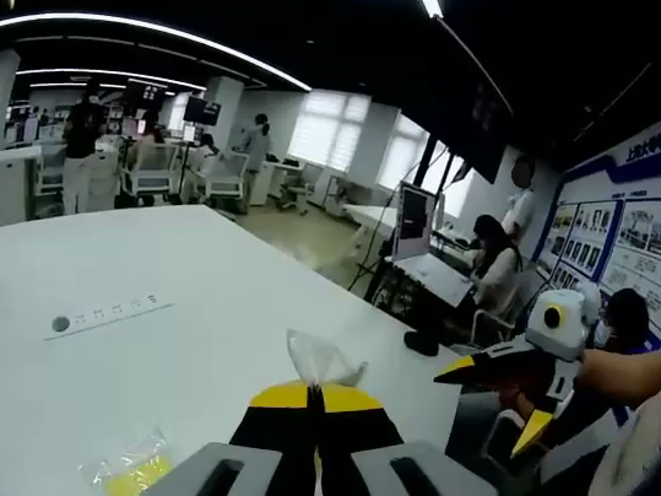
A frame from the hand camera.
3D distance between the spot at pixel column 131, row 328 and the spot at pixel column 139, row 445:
22.7 cm
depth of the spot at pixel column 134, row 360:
29.0 cm
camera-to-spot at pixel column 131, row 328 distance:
34.4 cm
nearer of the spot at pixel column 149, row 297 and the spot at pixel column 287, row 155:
the spot at pixel column 149, row 297
